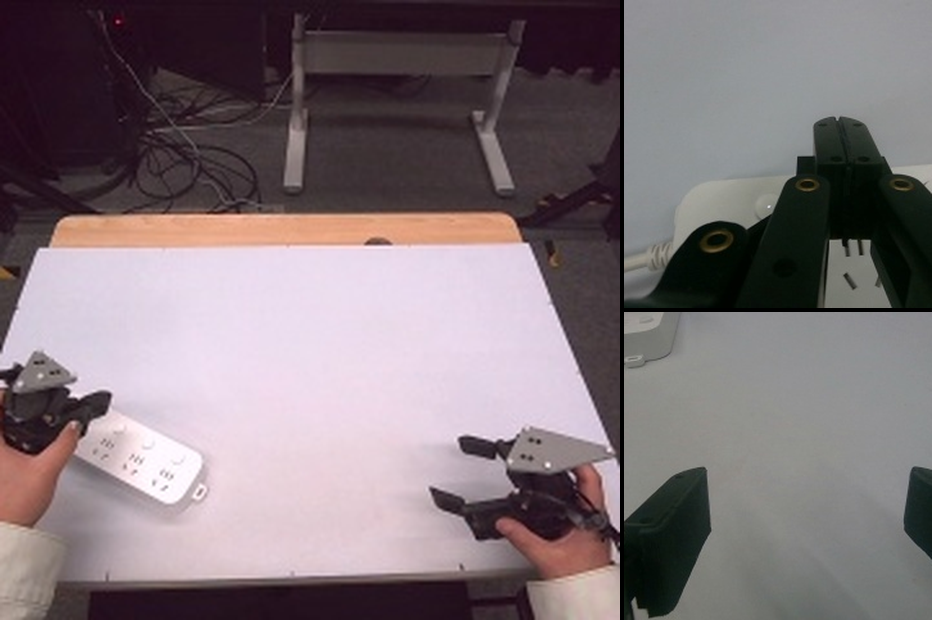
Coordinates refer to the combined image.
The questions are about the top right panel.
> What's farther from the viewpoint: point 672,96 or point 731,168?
point 672,96
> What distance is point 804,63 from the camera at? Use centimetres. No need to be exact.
22
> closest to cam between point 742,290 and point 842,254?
point 742,290
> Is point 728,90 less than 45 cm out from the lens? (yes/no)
Yes.
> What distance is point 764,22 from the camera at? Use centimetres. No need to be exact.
25
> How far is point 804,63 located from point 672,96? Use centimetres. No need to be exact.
10
